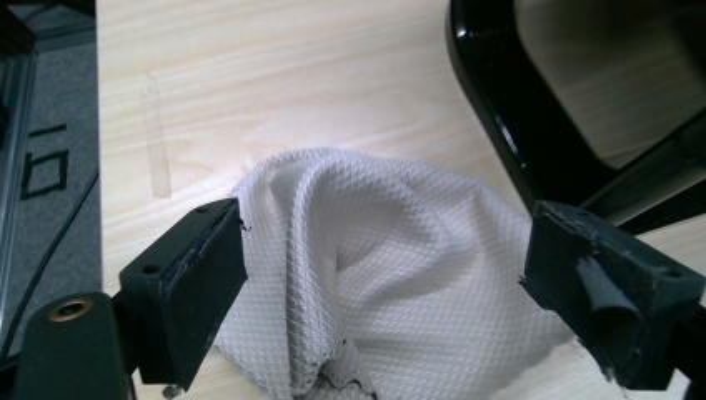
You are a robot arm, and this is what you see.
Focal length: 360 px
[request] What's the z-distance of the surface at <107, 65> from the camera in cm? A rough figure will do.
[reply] 23
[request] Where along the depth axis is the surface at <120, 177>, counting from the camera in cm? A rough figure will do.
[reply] 19
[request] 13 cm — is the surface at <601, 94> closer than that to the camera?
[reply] no
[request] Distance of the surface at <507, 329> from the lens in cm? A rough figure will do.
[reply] 16
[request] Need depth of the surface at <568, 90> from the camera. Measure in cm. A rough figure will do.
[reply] 21
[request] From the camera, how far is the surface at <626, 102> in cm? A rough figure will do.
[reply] 20
